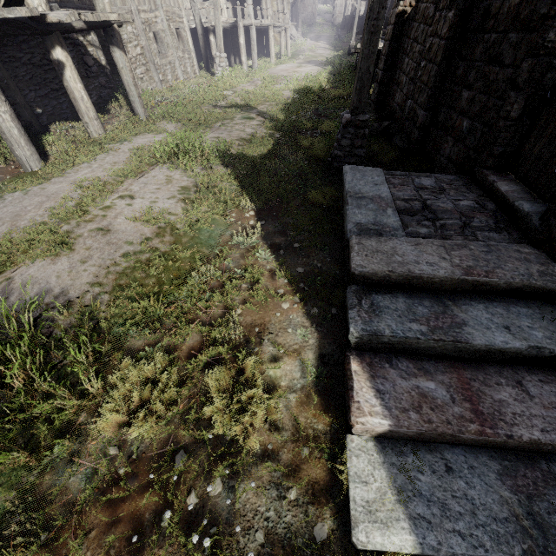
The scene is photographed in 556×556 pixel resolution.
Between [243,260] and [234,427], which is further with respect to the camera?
[243,260]

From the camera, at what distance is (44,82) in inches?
338

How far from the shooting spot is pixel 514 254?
132 inches

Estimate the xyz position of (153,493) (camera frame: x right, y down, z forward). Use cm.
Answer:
(-103, 177, 229)

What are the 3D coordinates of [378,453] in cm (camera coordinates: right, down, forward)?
(85, 148, 236)

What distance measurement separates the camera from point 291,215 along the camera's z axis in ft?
17.2

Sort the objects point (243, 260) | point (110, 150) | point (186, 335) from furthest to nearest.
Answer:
point (110, 150) > point (243, 260) > point (186, 335)

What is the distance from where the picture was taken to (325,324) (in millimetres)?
3504

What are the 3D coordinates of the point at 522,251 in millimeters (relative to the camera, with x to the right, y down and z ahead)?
(2996, -325, 3406)

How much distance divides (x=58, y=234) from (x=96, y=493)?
12.4 feet

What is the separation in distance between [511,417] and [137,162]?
7.50 meters

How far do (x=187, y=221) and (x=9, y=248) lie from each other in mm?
2537

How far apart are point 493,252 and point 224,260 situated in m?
3.58

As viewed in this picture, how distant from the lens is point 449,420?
235cm

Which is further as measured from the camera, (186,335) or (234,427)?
(186,335)

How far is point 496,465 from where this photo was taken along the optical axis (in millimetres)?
2350

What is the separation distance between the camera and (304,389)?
9.53ft

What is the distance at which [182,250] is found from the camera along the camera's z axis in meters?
4.27

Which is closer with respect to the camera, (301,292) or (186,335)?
(186,335)

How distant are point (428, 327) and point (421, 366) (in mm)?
390

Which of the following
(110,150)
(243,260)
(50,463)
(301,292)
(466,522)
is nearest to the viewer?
(466,522)

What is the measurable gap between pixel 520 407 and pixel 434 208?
2.89m

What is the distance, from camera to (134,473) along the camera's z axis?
238 centimetres
